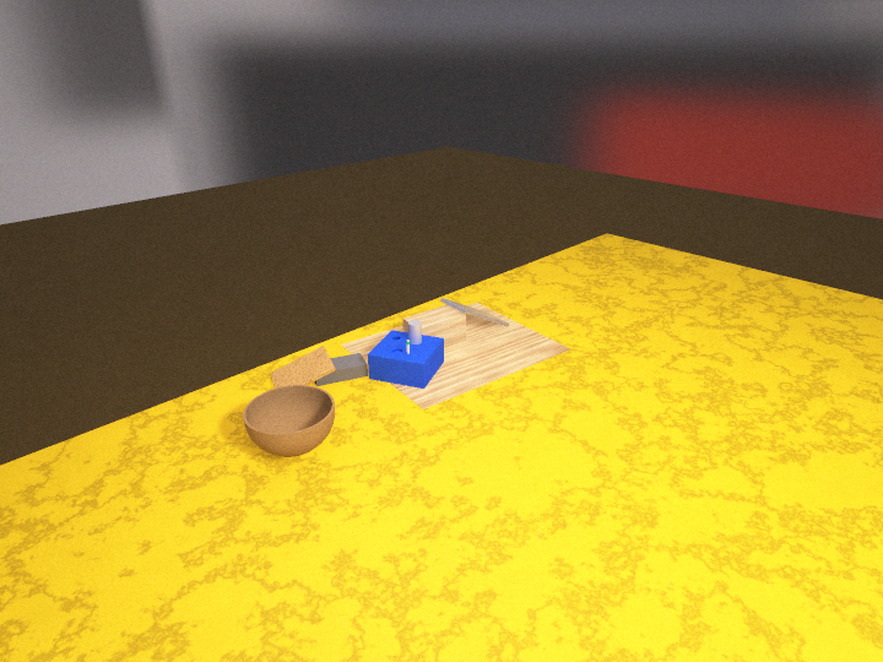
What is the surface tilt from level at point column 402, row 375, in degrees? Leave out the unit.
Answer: 90
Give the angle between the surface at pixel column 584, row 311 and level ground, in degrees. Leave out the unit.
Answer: 0
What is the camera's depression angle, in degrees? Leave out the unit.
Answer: 26
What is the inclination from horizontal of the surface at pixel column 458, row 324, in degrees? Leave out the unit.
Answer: 89
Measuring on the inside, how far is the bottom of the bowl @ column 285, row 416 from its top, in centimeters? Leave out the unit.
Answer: 5.8
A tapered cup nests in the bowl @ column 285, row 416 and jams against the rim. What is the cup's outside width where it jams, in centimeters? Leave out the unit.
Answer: 11.2
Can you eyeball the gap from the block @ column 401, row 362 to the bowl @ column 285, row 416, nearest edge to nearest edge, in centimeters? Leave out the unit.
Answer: 13.8
